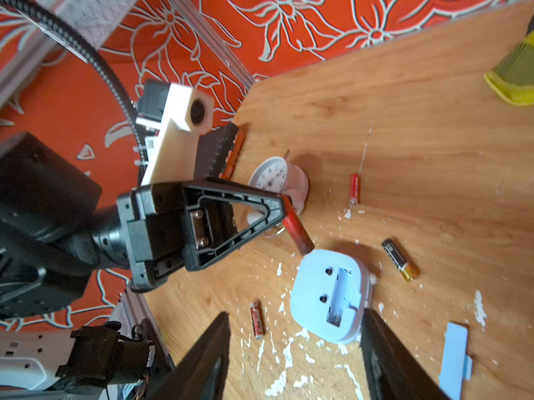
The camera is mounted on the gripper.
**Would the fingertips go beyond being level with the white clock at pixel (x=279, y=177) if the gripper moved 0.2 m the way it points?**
No.

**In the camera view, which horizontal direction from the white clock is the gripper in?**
Right.

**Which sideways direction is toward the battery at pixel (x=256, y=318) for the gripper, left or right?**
Left.

